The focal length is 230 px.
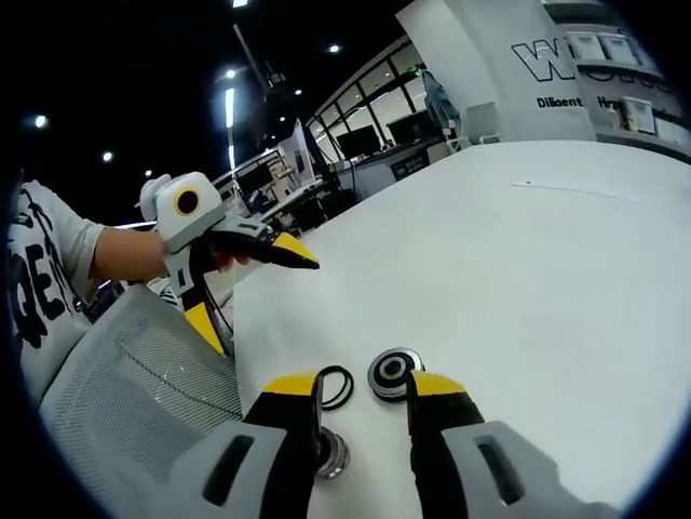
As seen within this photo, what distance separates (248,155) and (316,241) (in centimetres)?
464.6

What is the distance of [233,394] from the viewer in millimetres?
219

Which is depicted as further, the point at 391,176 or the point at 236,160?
the point at 236,160

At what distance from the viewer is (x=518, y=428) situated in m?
0.08

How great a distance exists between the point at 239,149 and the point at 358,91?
2607 mm

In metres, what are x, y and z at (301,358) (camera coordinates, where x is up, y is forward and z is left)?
(-0.100, 0.228, 0.058)

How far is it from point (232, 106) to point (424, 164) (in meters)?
2.57

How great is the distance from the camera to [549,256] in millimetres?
182

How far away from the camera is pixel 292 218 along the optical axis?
340.3cm

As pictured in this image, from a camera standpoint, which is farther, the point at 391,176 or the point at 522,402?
the point at 391,176

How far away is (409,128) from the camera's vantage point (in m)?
2.52

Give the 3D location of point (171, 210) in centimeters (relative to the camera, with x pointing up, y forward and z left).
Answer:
(5.2, 16.1, 17.5)

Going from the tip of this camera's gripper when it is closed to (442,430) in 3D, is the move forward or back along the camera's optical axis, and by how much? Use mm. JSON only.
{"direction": "back", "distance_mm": 77}

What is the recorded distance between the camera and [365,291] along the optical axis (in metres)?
0.29

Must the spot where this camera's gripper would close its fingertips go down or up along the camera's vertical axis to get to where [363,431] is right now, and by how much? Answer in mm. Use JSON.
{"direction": "down", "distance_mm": 57}

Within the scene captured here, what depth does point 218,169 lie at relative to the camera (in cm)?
393.6

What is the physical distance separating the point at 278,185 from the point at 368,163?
2223 millimetres

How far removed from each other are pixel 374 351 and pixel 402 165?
2.15m

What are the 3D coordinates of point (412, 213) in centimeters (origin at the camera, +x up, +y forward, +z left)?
(10.6, 45.1, -11.8)

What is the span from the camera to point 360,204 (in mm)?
702

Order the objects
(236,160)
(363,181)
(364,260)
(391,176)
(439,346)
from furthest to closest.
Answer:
(236,160) > (363,181) > (391,176) > (364,260) > (439,346)

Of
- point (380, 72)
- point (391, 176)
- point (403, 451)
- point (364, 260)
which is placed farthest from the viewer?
point (380, 72)

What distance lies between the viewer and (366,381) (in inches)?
6.79

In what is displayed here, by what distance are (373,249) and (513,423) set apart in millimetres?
326

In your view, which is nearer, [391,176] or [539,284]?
[539,284]

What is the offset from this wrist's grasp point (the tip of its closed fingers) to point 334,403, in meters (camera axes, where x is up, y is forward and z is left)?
(-0.052, 0.038, 0.021)

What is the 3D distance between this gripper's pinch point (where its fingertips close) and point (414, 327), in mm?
92
